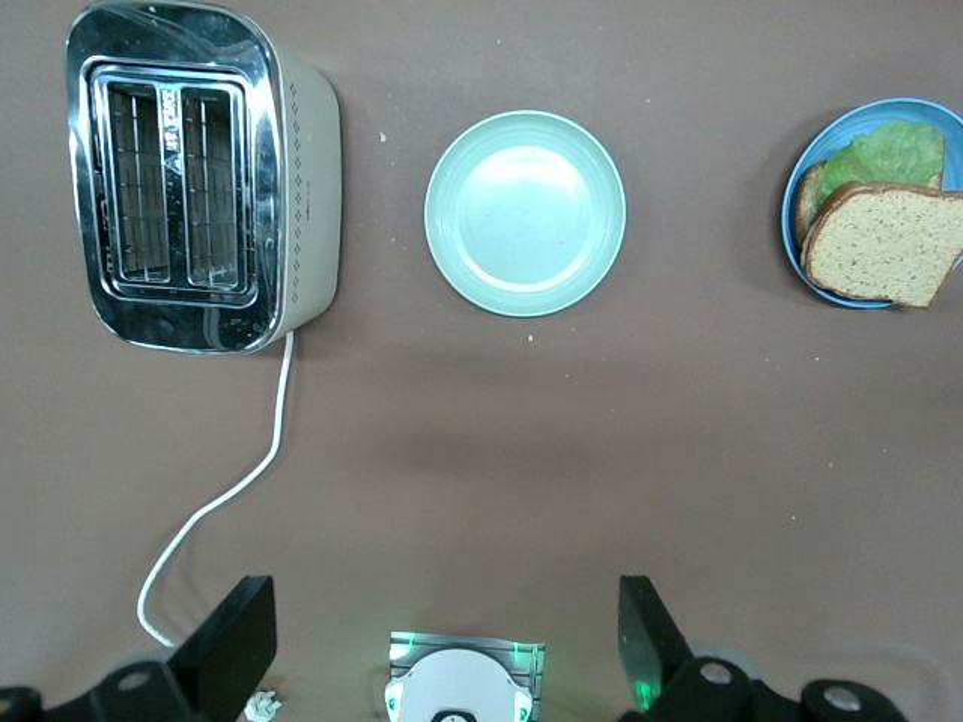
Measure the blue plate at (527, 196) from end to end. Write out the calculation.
Real span ≈ 19.8 cm
Opposite edges: (525, 112), (525, 316)
Span in the image = 316 - 112 = 204 px
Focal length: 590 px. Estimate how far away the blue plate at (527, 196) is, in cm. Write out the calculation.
Distance = focal length × real span / span in the image = 590 × 19.8 / 204 = 57.3 cm
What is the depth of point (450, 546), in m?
0.702
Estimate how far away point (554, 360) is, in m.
0.638
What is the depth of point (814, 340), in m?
0.629
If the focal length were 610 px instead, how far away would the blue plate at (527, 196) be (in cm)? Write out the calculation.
Distance = focal length × real span / span in the image = 610 × 19.8 / 204 = 59.2 cm
